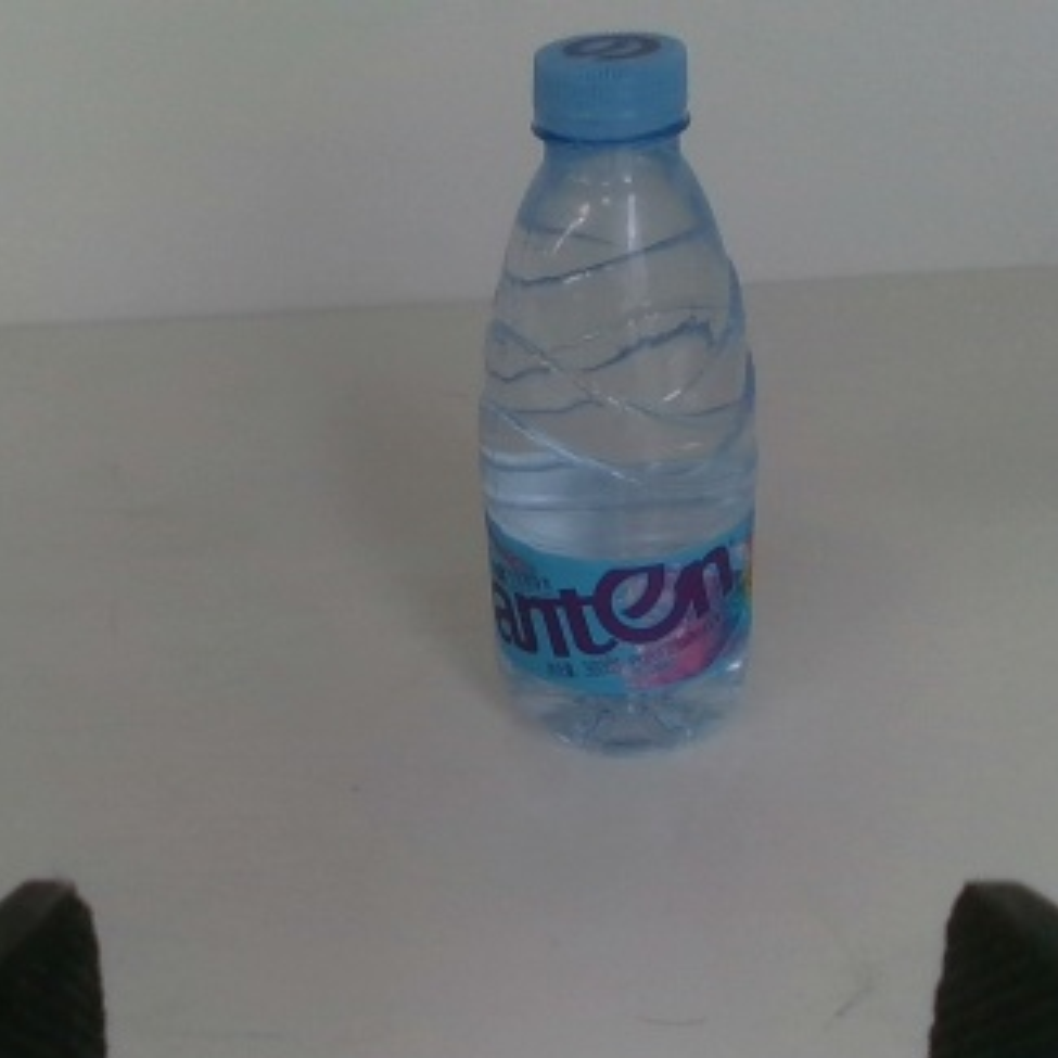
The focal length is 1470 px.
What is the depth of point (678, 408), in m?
0.315
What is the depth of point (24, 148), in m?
0.607
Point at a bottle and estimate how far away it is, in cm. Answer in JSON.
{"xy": [620, 408], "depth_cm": 31.4}
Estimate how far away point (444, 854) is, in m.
0.348
